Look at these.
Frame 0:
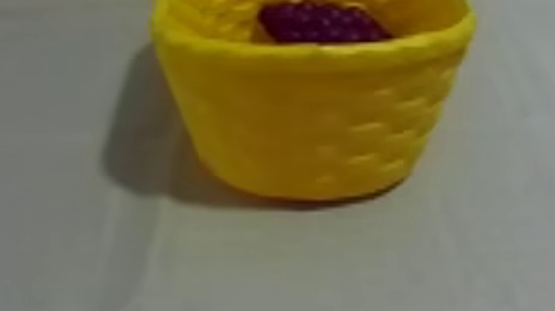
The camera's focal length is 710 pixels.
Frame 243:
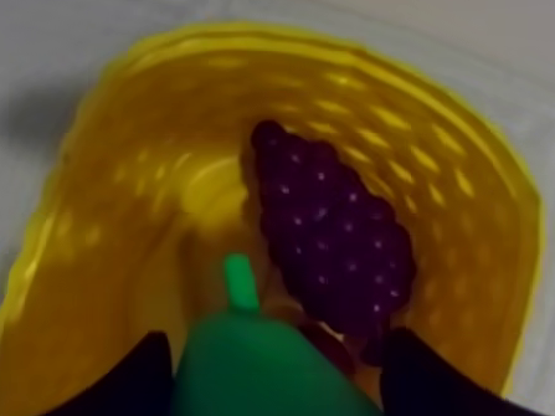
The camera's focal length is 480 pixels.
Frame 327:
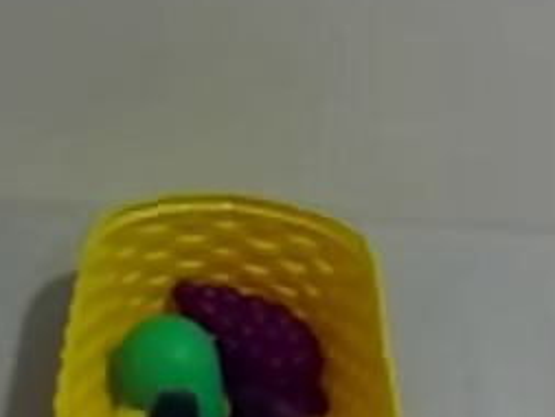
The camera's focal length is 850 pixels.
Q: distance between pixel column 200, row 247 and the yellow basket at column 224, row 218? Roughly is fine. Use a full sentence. Going straight from pixel column 200, row 247 to the yellow basket at column 224, row 218 covers 3 centimeters.
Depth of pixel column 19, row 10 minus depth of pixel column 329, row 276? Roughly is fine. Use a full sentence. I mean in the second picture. The distance from the camera to pixel column 19, row 10 exceeds that to pixel column 329, row 276 by 7 centimeters.
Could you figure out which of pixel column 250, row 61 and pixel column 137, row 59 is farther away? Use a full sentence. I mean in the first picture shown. Ranking pixel column 250, row 61 and pixel column 137, row 59 by depth, the farther comes out as pixel column 137, row 59.
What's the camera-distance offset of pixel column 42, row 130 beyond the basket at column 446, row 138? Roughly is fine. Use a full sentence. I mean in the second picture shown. The camera's distance to pixel column 42, row 130 is greater than its distance to the basket at column 446, row 138 by 8 centimeters.
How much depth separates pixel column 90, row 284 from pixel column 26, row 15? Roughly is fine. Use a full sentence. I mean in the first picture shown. Pixel column 26, row 15 is farther from the camera than pixel column 90, row 284 by 32 centimeters.
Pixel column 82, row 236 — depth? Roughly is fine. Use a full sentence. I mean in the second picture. Relative to the camera, pixel column 82, row 236 sits at a depth of 21 centimeters.
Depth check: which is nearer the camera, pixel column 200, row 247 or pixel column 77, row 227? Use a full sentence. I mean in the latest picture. From the camera's viewpoint, the closer of pixel column 200, row 247 and pixel column 77, row 227 is pixel column 200, row 247.
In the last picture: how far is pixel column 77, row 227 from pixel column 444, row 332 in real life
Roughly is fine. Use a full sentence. As the crow flies, pixel column 444, row 332 to pixel column 77, row 227 is 32 centimeters.
